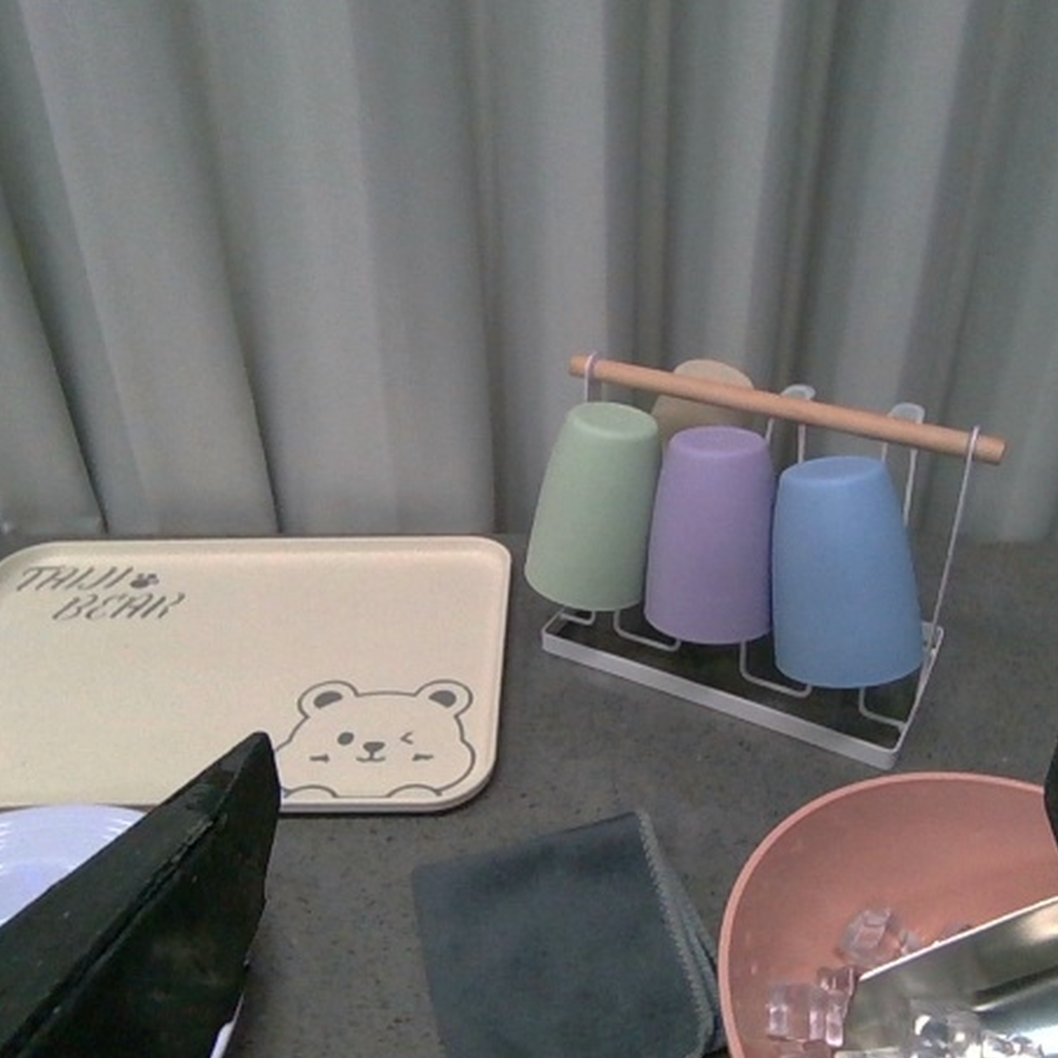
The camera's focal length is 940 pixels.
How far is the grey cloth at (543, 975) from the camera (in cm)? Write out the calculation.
True span: about 12.4 cm
Endpoints: (434, 1004), (706, 934)
Span in the image = sqrt((706 - 434)^2 + (1004 - 934)^2) = 281 px
Depth = focal length * true span / span in the image = 940 * 12.4 / 281 = 41.5 cm
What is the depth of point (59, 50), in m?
0.561
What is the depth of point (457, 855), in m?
0.474
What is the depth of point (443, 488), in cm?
73.6
